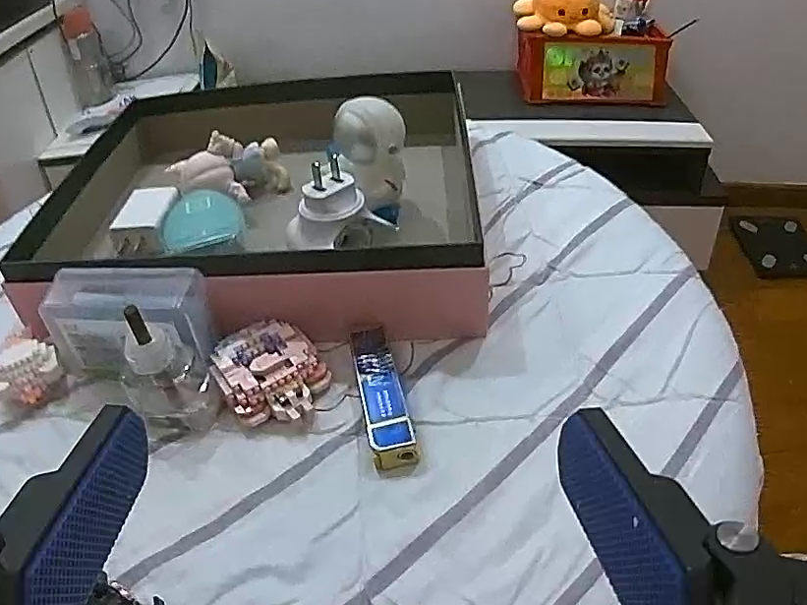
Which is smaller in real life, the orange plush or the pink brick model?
The pink brick model.

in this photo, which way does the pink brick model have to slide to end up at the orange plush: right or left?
Right.

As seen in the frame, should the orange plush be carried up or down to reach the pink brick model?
Down.

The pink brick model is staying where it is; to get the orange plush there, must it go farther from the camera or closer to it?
Closer.

